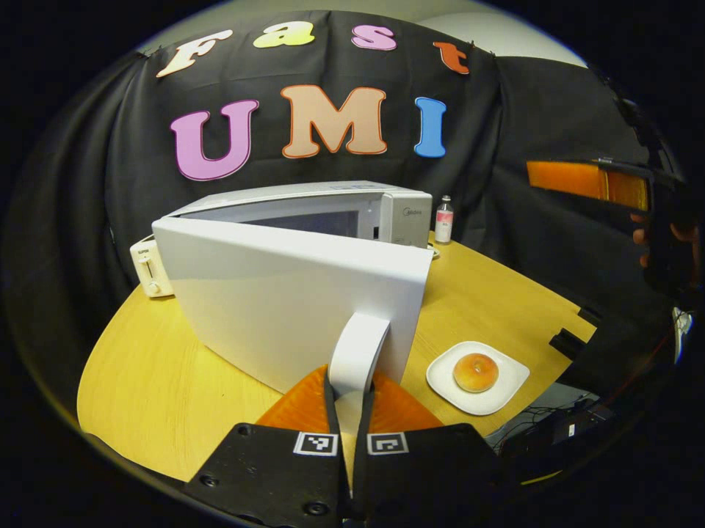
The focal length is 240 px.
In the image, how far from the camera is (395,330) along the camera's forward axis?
4.72 inches

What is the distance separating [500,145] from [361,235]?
1015 millimetres

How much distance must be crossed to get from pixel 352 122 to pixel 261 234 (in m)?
0.72

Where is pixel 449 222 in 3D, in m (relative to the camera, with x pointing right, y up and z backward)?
(0.344, 0.167, -0.770)

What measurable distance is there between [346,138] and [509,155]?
769mm

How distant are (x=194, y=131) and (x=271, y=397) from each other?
83.8 centimetres

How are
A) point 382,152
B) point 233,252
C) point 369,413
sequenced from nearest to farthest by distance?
point 369,413 < point 233,252 < point 382,152

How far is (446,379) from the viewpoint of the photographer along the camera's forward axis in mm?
268

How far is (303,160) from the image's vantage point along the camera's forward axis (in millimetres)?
663

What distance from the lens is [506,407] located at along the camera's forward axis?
203mm

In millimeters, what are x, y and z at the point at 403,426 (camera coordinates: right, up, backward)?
(22, -76, -74)

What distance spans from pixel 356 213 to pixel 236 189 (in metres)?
0.50

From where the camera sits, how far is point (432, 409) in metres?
0.23

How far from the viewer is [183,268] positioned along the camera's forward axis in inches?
7.77

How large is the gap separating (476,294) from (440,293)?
0.10 m

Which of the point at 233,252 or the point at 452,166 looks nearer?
the point at 233,252

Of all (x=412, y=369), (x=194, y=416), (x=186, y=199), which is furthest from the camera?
(x=186, y=199)

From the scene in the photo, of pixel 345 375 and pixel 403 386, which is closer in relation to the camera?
pixel 345 375

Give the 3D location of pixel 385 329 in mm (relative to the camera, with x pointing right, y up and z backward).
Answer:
(17, -38, -114)

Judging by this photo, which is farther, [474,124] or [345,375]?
[474,124]

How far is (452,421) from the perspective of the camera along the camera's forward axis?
20.3cm

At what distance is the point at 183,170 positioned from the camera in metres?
0.55

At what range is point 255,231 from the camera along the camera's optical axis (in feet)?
0.48
